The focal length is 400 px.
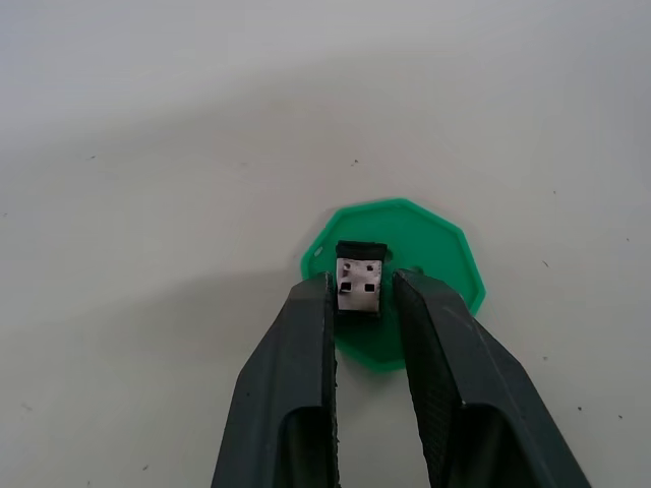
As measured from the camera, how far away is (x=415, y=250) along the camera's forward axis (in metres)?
0.108

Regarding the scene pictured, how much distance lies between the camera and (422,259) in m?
0.107

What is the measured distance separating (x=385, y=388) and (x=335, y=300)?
2.4 centimetres

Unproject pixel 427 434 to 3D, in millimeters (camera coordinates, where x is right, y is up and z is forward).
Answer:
(18, -33, 71)

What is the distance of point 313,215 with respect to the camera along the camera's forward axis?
0.114 m

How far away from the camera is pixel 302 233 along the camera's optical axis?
4.40 inches

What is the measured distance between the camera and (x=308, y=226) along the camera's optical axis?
0.113 metres

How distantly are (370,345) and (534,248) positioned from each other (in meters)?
0.053

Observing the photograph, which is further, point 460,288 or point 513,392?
point 460,288

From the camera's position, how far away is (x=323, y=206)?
116 mm

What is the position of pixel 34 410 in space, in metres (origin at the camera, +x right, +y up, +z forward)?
(-0.070, -0.038, 0.094)

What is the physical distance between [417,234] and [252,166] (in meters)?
0.054

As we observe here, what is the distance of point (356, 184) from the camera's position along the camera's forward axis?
0.391 ft

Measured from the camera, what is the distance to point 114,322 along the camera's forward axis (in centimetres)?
10.3

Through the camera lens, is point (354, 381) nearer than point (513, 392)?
No

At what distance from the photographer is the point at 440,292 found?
0.079 meters

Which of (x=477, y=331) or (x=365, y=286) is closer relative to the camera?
(x=477, y=331)

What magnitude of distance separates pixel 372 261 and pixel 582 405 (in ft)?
0.190

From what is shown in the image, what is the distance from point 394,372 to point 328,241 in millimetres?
38

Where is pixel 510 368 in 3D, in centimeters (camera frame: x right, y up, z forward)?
(2.9, -1.9, 6.4)
